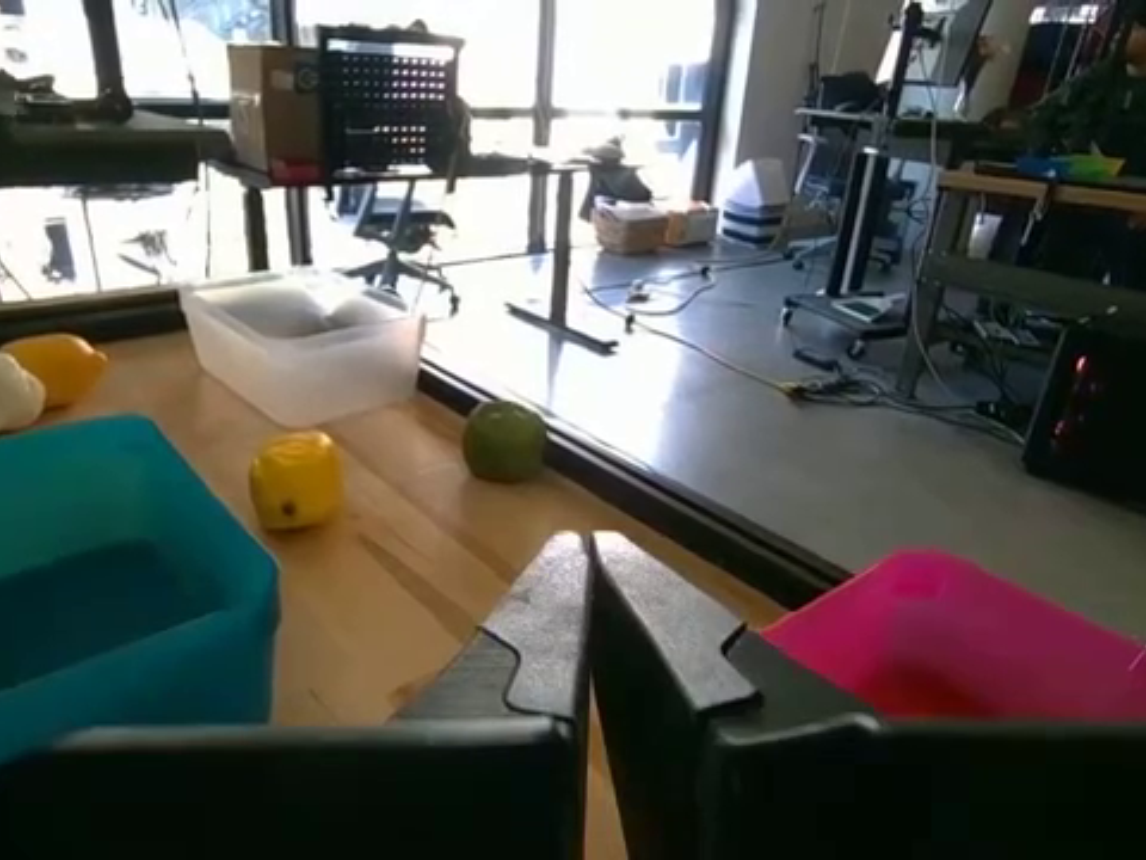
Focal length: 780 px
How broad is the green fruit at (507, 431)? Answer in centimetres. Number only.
4.9
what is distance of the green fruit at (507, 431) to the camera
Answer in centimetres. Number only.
46.4
